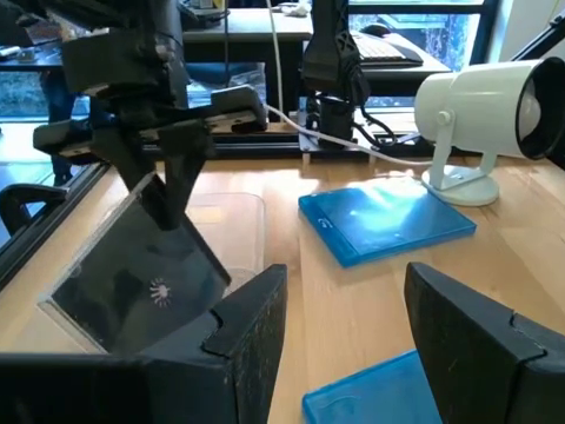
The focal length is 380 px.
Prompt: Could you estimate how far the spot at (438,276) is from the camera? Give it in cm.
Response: 9.1 cm or so.

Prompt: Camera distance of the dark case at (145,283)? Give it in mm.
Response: Looks like 271 mm.

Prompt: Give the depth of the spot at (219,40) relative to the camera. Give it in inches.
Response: The depth is 33.8 in.

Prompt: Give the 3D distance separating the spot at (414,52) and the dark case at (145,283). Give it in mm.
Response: roughly 960 mm

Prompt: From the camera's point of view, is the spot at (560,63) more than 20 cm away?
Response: Yes.

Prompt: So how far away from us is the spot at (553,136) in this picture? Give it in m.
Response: Somewhere near 0.435 m.

